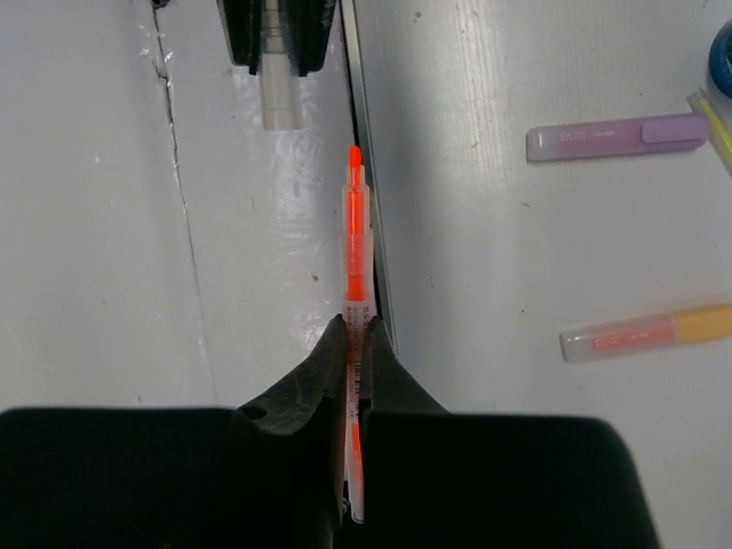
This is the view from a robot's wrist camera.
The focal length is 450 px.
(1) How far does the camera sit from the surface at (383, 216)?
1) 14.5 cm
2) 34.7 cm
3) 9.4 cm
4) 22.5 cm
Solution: 2)
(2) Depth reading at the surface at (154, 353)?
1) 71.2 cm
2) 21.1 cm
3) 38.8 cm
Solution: 3)
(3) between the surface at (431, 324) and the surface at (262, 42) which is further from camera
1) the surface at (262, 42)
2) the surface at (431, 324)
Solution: 2)
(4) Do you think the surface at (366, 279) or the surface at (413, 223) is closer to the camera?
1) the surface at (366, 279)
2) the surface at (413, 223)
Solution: 1)
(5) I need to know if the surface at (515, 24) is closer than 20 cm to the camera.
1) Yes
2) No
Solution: 2)
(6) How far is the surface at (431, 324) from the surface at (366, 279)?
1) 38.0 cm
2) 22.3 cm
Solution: 2)
